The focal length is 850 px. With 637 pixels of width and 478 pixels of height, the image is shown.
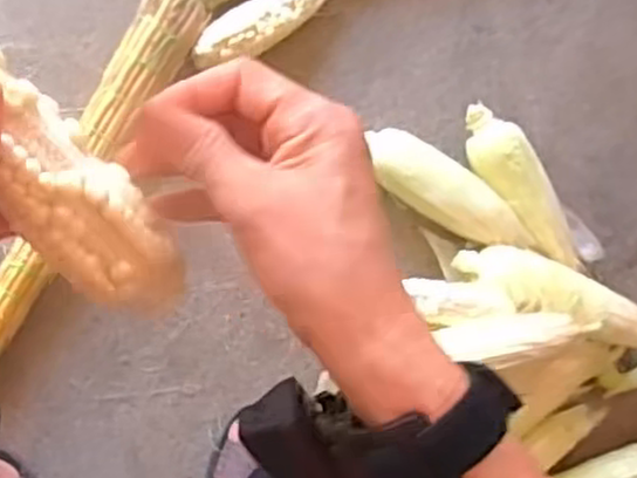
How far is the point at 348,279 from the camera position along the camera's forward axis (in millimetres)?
299

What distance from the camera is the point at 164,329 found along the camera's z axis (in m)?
0.75

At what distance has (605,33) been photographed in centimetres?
87.7

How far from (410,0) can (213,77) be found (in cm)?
54.6

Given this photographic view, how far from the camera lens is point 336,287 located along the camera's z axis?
29.9 cm

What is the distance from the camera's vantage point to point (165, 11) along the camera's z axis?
71.1 cm

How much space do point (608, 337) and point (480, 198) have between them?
169 millimetres

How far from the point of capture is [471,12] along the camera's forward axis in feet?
2.77

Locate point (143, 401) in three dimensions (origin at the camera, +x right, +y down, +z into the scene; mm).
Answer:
(-160, 146, 747)

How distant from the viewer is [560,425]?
0.82m

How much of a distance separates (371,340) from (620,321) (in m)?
0.55

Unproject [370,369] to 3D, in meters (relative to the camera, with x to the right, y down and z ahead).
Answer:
(0.017, 0.046, 0.305)

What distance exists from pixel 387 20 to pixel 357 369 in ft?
1.89

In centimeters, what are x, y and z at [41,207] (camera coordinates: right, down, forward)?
(-10.4, -1.1, 30.4)

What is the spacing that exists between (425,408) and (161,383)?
488 mm

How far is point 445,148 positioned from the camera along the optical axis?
2.710 feet

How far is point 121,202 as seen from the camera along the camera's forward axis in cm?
31.9
